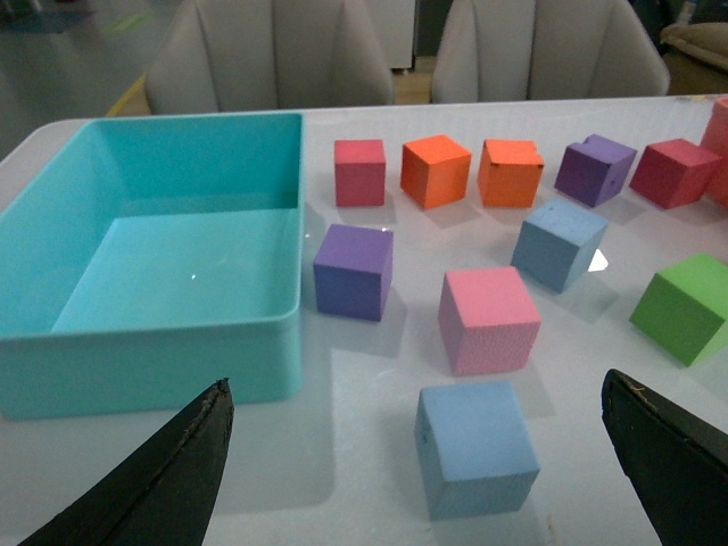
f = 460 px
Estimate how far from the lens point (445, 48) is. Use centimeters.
About 90.0 centimeters.

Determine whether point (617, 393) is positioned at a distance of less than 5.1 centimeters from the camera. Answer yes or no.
no

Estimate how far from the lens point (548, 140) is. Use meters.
I'd estimate 0.694 meters.

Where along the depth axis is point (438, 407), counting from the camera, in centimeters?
About 27.6 centimeters.

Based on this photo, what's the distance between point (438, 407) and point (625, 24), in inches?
About 39.9 inches.

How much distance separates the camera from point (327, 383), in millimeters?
Looks like 364 millimeters.

